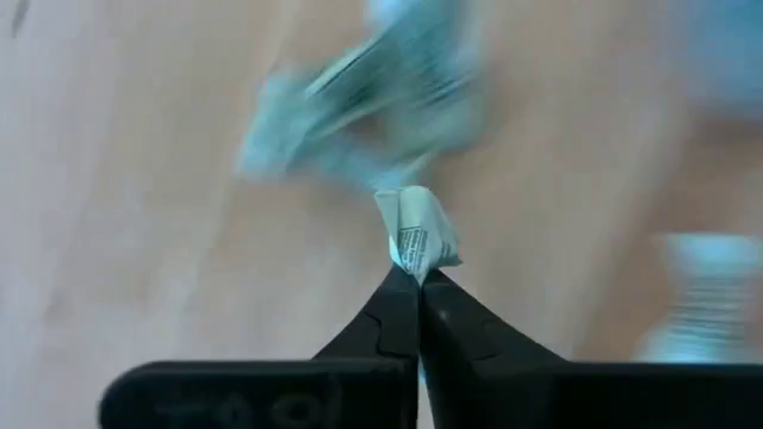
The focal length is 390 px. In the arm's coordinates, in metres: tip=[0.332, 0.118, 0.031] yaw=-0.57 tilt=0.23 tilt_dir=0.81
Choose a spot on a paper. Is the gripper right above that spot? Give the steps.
Paper: pixel (420, 228)
Where the gripper would land: (409, 263)
Offset right in the image ≈ -0.001 m
Offset up in the image ≈ 0.017 m
Image right, in the arm's axes = (cos(yaw), sin(yaw)) = (cos(-0.57), sin(-0.57)) = (0.842, -0.540)
Image up, in the arm's axes = (-sin(yaw), cos(yaw)) = (0.540, 0.842)
Move = offset right * image right + offset up * image up = -0.001 * (0.842, -0.540) + 0.017 * (0.540, 0.842) = (0.008, 0.015) m
Goal = tip + move = (0.332, 0.118) + (0.008, 0.015) = (0.340, 0.133) m
Length of the move = sqrt(0.008^2 + 0.015^2) = 0.017 m
Lined up (within 0.02 m)? 0.017 < 0.02, so yes
